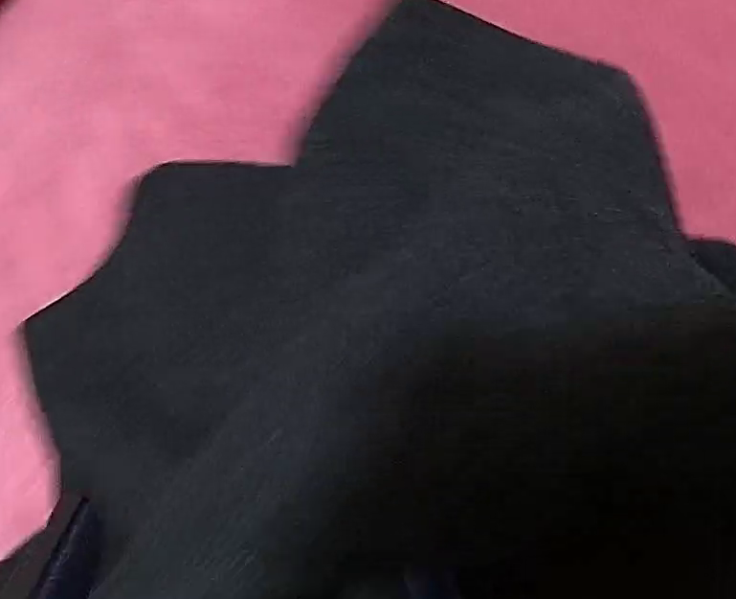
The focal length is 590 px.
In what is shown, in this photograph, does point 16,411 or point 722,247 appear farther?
point 16,411

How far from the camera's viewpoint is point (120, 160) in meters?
0.274

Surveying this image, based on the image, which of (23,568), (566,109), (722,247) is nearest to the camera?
(23,568)

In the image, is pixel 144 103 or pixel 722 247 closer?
pixel 722 247

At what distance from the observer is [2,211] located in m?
0.335

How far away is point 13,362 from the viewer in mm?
265

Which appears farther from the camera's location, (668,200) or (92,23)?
(92,23)

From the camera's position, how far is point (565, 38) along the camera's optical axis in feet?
0.568

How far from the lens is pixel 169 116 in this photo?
263mm

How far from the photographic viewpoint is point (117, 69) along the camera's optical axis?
31.6cm

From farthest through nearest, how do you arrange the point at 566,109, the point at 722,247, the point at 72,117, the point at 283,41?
the point at 72,117 → the point at 283,41 → the point at 566,109 → the point at 722,247

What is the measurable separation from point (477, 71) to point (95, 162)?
8.33 inches

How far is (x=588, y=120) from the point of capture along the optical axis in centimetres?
15.5

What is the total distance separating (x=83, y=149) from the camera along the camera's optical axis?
300 mm

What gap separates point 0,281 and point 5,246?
2.7cm

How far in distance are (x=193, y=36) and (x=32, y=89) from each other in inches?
7.95

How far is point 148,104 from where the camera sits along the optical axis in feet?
0.912

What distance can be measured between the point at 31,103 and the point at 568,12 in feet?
1.257

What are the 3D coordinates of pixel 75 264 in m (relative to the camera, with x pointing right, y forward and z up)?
(-0.142, 0.262, 0.019)

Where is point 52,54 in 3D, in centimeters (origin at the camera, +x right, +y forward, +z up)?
(-24.2, 39.4, 20.4)

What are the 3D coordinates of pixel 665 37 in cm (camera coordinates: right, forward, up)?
(9.8, 15.6, 8.2)

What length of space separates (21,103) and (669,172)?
449mm

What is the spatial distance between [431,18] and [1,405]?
0.892 feet
